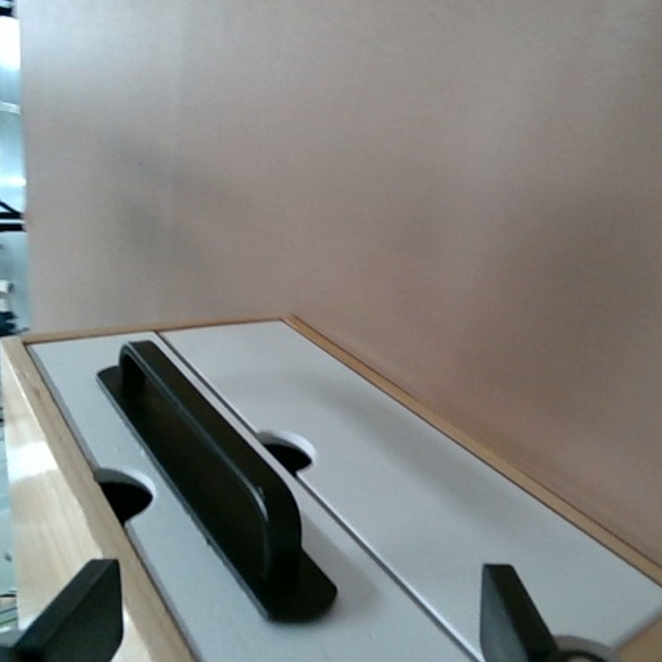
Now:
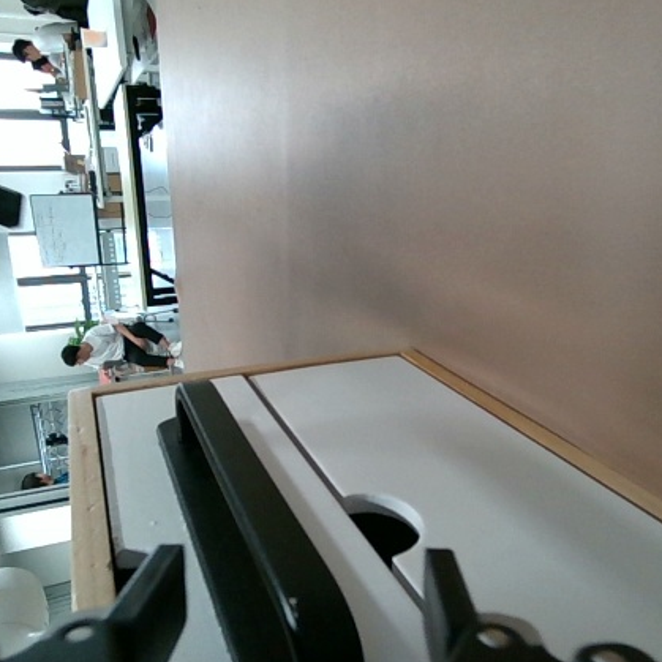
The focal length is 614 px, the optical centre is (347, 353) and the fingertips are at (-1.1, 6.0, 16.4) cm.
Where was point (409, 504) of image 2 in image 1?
[305, 439]
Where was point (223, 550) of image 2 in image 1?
[182, 466]
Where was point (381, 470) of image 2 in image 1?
[281, 414]
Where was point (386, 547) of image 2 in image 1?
[291, 466]
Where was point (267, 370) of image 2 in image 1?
[175, 328]
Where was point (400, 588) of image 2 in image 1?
[306, 492]
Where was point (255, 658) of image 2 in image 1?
[219, 531]
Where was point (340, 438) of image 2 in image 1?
[246, 389]
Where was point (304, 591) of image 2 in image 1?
[265, 484]
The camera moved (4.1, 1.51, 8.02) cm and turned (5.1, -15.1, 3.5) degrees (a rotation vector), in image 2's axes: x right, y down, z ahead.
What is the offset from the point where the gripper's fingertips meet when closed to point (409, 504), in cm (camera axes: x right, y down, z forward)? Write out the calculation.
In image 1: (305, 439)
Lens distortion: small
Without the rotation = (305, 439) rotated by (-5.1, 15.1, -3.5) degrees = (476, 495)
Parallax in x = 476 - 409 = 67 px
Pixels from centre = 476 - 347 = 129 px
Depth = (focal length * move right - pixels from centre * move ahead) / parallax = (614 * 4.1 - 129 * 8.02) / 67 = (2517.4 - 1034.58) / 67 = 1482.82 / 67 = 22.1 cm
Right of the camera = (x - centre x) * depth / focal length = (409 - 347) * 22.1 / 614 = 2.2 cm
Down from the camera = (y - centre y) * depth / focal length = (504 - 353) * 22.1 / 614 = 5.4 cm
From the fingertips = (right, down, depth) - fingertips = (2.2, 5.4, 22.1) - (-1.1, 6.0, 16.4) = (3.3, -0.6, 5.7) cm
Would closing now pinch that exact spot? no
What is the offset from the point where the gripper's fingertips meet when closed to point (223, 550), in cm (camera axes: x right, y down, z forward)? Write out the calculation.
In image 1: (182, 466)
Lens distortion: small
Without the rotation = (182, 466) rotated by (-5.1, 15.1, -3.5) degrees = (355, 524)
Parallax in x = 355 - 223 = 132 px
Pixels from centre = 355 - 347 = 8 px
Depth = (focal length * move right - pixels from centre * move ahead) / parallax = (614 * 4.1 - 8 * 8.02) / 132 = (2517.4 - 64.16) / 132 = 2453.24 / 132 = 18.6 cm
Right of the camera = (x - centre x) * depth / focal length = (223 - 347) * 18.6 / 614 = -3.8 cm
Down from the camera = (y - centre y) * depth / focal length = (550 - 353) * 18.6 / 614 = 6.0 cm
From the fingertips = (right, down, depth) - fingertips = (-3.8, 6.0, 18.6) - (-1.1, 6.0, 16.4) = (-2.7, 0.0, 2.2) cm
Would closing now pinch that exact spot? no
